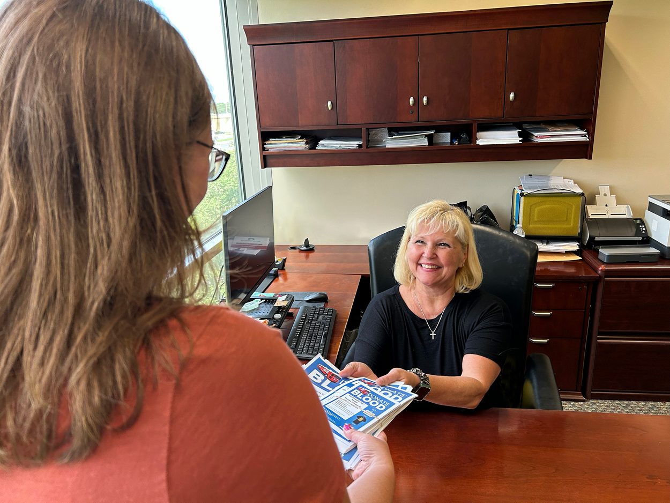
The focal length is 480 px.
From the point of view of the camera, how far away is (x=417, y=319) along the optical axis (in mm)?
1694

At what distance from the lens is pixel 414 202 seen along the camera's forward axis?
10.4ft

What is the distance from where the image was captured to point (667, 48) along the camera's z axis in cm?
268

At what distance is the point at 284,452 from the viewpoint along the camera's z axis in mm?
484

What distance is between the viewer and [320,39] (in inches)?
103

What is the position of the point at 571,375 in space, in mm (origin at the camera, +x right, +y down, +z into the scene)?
(1318, 690, 2689)

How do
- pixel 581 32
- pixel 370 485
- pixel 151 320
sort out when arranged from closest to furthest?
1. pixel 151 320
2. pixel 370 485
3. pixel 581 32

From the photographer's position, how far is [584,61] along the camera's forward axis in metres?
2.48

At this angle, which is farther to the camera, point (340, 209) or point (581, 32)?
point (340, 209)

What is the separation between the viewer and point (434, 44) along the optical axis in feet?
8.32

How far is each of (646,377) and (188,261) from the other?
2.84 metres

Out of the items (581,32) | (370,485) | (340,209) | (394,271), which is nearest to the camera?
(370,485)

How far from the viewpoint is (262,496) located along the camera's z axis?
0.48 m

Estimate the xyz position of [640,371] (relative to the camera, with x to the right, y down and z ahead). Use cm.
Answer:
(165, 65, 260)

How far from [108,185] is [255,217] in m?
1.55

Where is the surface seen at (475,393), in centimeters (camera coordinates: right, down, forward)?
(41, 42, 141)

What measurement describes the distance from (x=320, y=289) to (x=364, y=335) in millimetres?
769

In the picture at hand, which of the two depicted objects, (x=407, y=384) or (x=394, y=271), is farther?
(x=394, y=271)

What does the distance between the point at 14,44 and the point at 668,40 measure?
10.6ft

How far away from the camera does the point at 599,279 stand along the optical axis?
2.49 metres

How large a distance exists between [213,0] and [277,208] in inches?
51.9

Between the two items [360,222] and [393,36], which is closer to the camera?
[393,36]

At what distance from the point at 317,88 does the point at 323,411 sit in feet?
7.94
